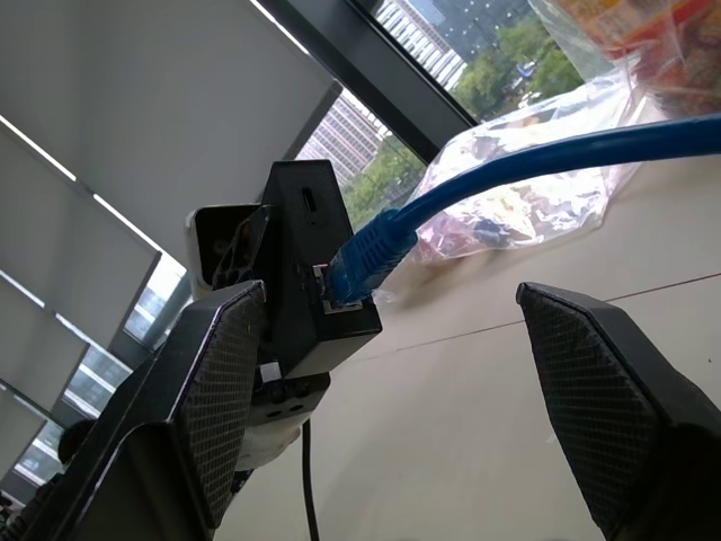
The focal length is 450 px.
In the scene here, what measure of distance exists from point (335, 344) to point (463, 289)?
0.366 meters

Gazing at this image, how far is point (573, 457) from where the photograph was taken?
0.260 feet

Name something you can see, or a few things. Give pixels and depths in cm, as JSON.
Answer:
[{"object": "box", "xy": [311, 277], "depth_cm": 12.4}]

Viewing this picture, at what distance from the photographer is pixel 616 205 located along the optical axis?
348 millimetres

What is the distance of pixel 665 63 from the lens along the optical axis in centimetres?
30.1

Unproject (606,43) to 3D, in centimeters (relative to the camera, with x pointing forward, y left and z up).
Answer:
(31.3, -17.9, 16.2)

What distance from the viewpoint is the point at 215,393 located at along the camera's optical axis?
0.231 feet

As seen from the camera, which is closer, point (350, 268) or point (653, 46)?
point (350, 268)

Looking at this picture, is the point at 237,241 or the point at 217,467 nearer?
the point at 217,467

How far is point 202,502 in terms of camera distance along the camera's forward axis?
0.212 ft

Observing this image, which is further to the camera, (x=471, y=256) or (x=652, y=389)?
(x=471, y=256)

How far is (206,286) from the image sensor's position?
0.641 ft

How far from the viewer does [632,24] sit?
29.5 cm

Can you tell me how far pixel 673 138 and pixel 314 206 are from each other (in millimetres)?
92

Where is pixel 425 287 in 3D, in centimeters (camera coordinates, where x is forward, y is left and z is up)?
(54.9, -8.6, -2.1)

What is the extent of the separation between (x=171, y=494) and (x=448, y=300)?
1.430 feet

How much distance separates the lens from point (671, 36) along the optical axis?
0.961 feet

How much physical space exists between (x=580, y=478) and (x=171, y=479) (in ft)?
0.219
